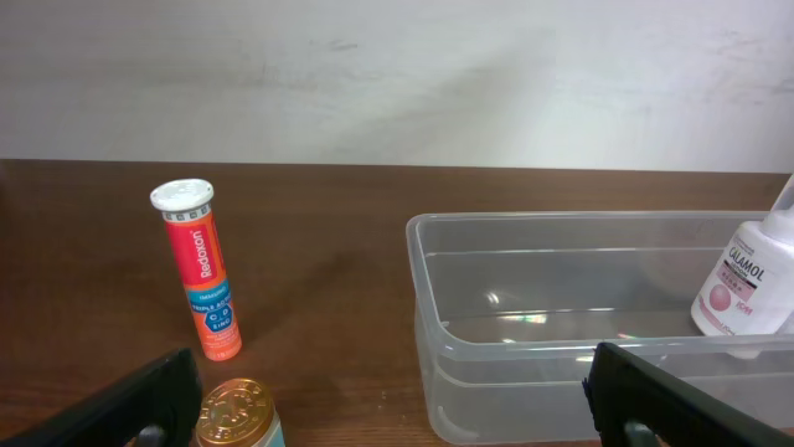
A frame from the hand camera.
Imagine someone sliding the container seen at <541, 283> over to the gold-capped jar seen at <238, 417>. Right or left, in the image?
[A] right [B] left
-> B
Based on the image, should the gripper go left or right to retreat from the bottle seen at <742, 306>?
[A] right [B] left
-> B
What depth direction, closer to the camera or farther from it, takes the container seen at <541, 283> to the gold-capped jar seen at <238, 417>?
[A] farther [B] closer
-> B
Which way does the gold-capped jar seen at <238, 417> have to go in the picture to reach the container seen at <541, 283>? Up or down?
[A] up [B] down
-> A
